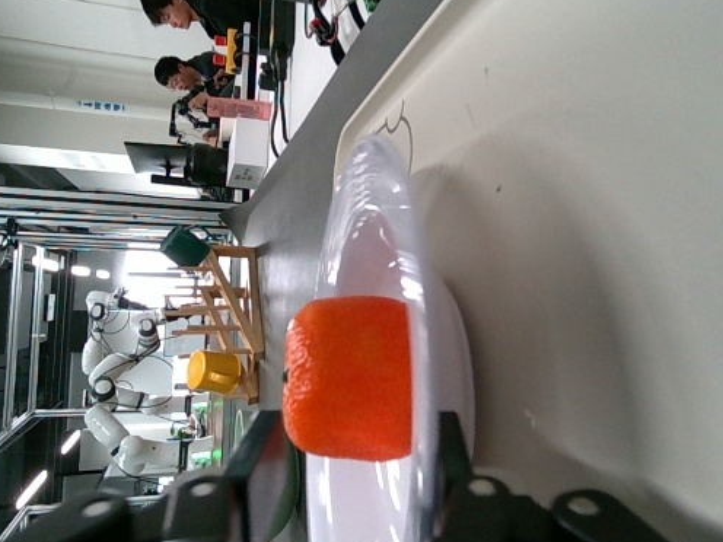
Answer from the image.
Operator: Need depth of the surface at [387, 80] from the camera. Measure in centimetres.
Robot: 30.6 cm
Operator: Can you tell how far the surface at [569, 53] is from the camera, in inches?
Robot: 6.4 in
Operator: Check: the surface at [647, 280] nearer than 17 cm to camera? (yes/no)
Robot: Yes
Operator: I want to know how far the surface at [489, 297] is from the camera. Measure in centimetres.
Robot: 20.1 cm
